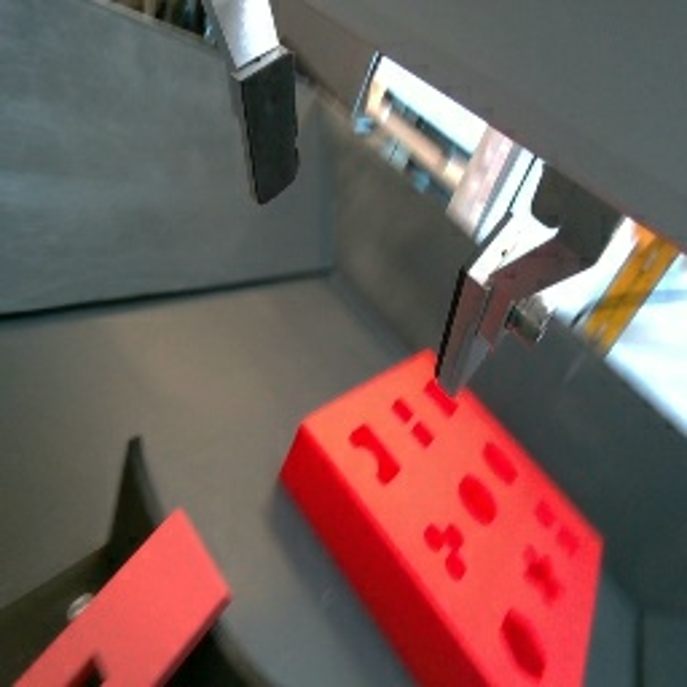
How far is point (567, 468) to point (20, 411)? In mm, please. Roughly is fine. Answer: 532 mm
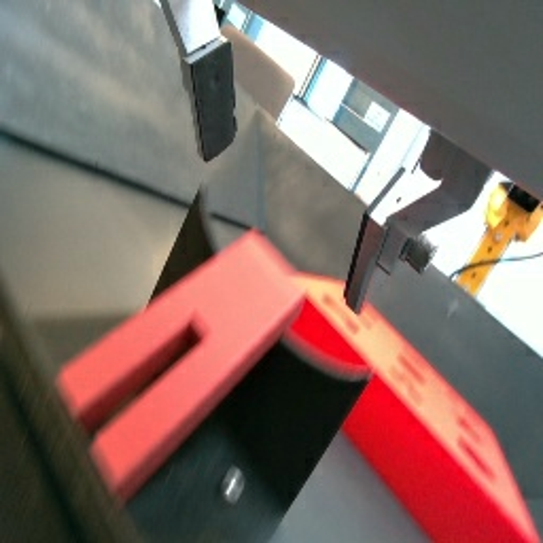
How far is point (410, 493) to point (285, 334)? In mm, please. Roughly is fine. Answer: 168 mm
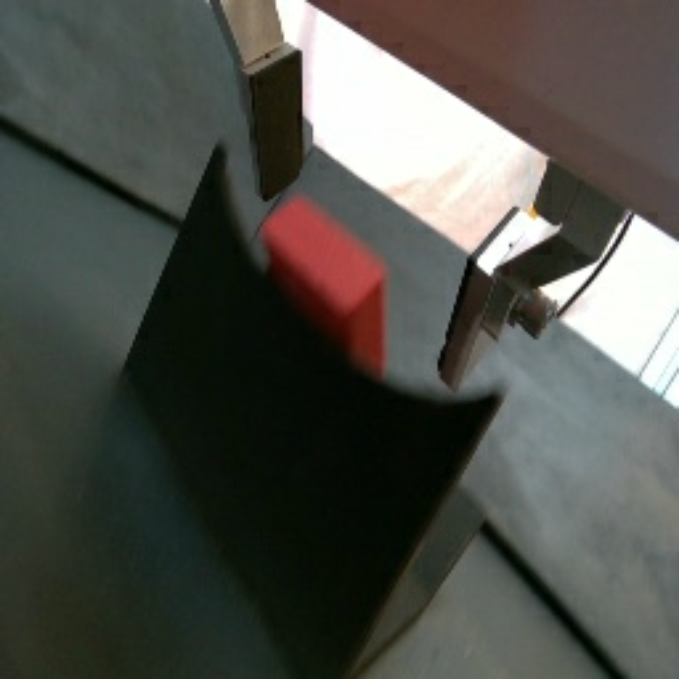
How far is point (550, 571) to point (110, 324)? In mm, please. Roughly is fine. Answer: 289 mm
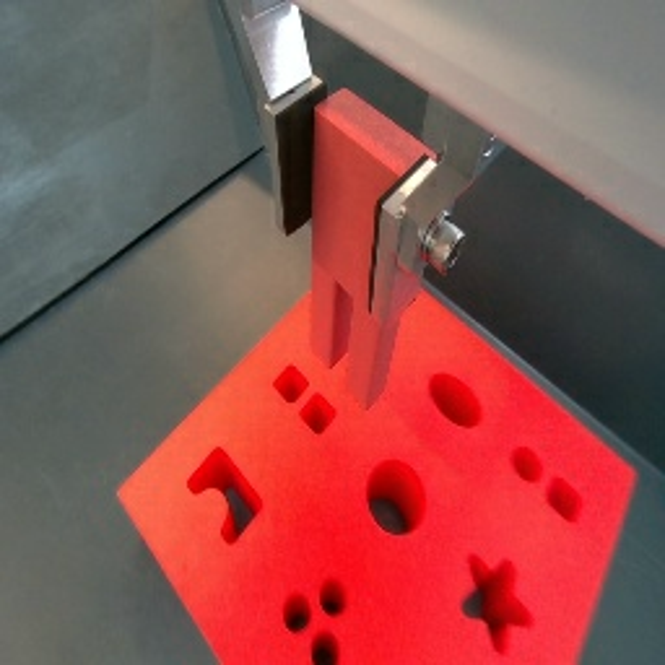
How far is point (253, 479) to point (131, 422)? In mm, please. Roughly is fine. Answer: 126 mm
